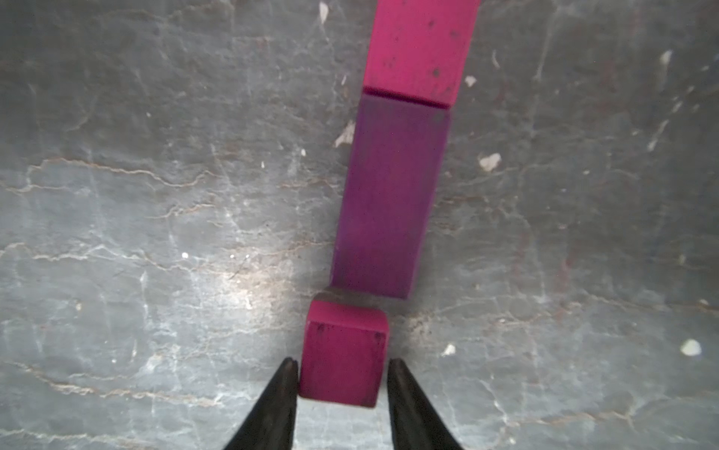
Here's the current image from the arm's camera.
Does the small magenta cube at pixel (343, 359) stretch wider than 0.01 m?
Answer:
Yes
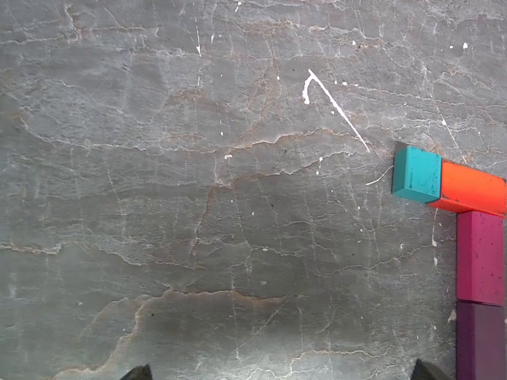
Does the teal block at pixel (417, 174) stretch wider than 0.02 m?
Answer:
Yes
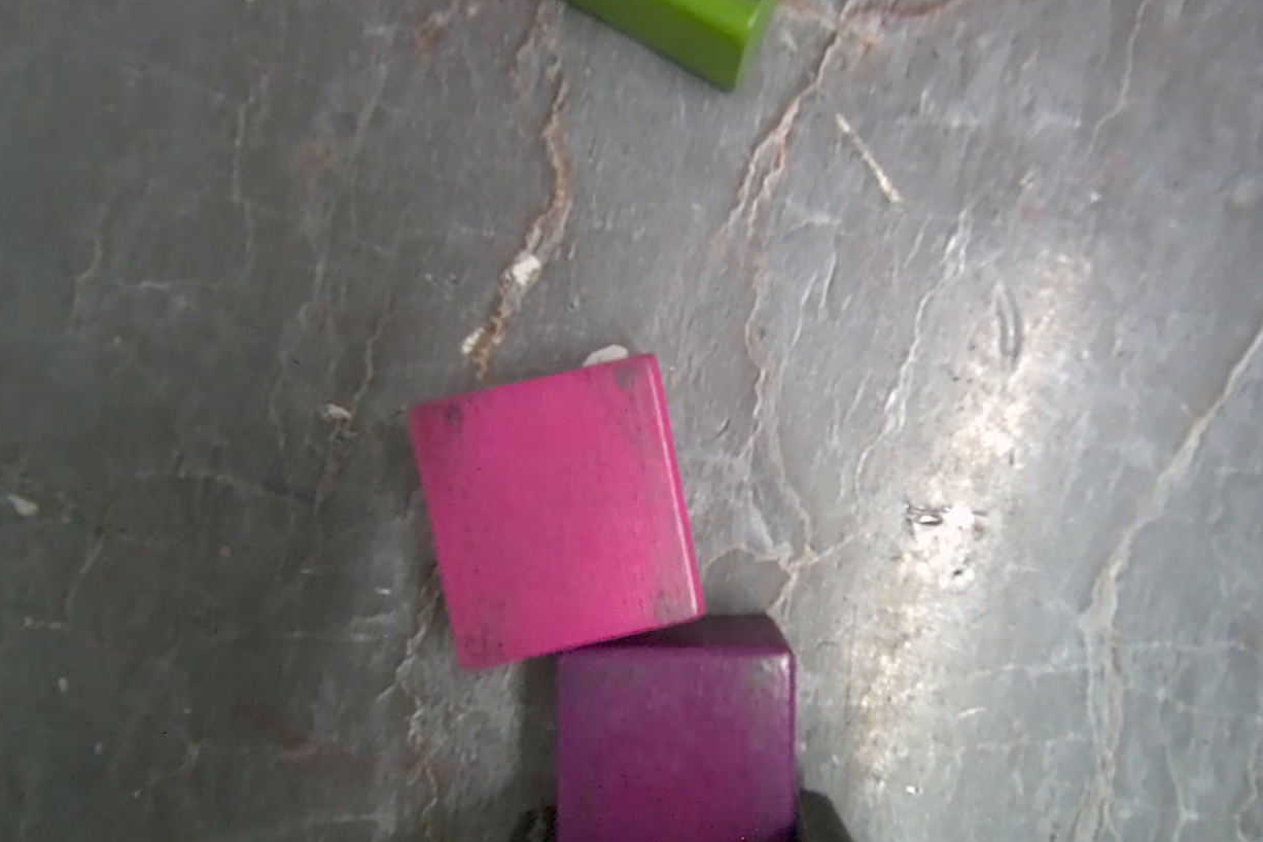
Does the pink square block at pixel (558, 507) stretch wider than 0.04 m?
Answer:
No
